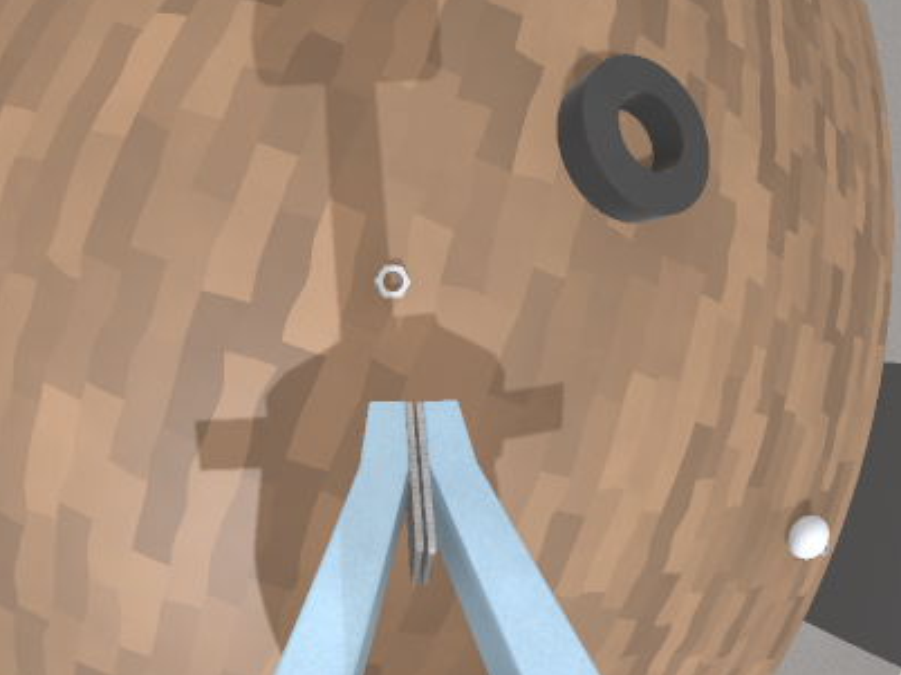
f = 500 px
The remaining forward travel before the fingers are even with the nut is 4.7 cm.
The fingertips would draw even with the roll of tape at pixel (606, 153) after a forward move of 6.9 cm.
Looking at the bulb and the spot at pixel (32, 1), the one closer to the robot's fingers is the spot at pixel (32, 1).
